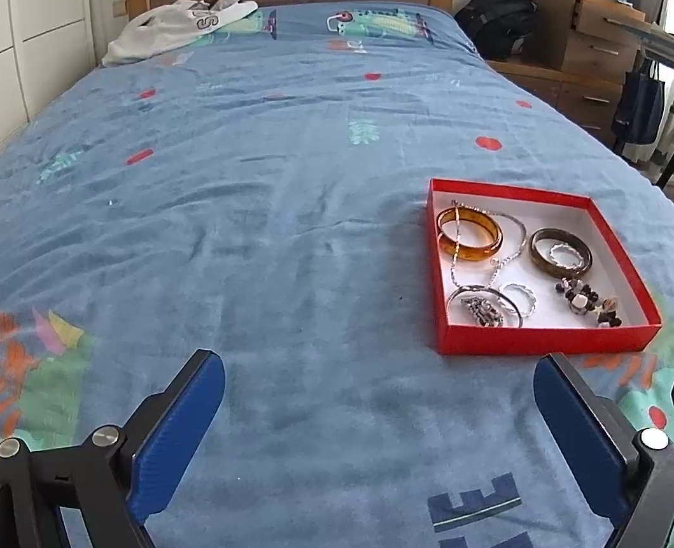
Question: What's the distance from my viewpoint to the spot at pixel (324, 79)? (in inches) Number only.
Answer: 31.1

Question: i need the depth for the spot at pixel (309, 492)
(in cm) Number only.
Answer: 22.0

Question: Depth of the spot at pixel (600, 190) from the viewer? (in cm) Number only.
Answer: 45.1

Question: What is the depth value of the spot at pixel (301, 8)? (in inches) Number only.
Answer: 49.3

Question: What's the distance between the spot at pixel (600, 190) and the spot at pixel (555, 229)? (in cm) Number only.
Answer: 15.4

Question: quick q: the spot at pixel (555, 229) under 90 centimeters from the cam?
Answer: yes

